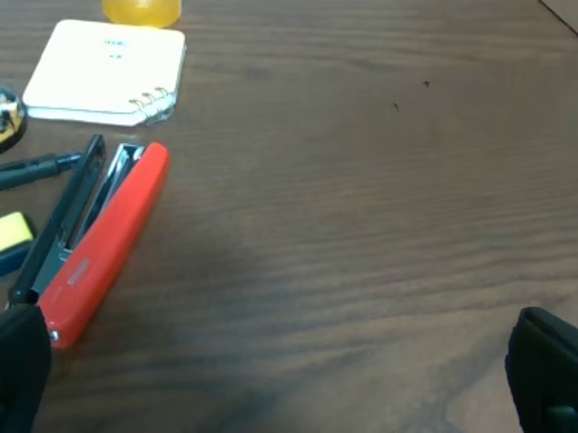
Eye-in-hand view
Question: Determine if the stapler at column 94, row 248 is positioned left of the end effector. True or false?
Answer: true

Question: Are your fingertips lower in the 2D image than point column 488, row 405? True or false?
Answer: False.

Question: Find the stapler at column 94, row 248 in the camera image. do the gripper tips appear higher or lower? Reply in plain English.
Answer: The gripper tips are lower in the camera image.

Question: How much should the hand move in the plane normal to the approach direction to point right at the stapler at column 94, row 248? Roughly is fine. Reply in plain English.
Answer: Aligning the claw with the stapler at column 94, row 248 in gripper coordinates takes 7 centimetres left and 5 centimetres down.

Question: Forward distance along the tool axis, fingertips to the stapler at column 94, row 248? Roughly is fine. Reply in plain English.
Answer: Ignoring sideways offset, the stapler at column 94, row 248 is ahead of the fingertips along the approach axis by 10 centimetres.

